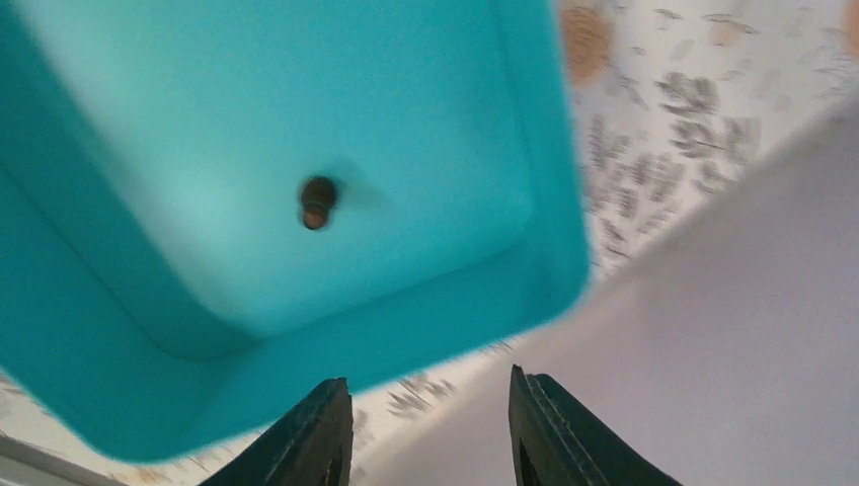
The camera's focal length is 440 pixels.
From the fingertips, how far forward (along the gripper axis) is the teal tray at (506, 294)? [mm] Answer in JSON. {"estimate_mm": 86}
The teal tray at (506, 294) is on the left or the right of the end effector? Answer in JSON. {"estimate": "right"}
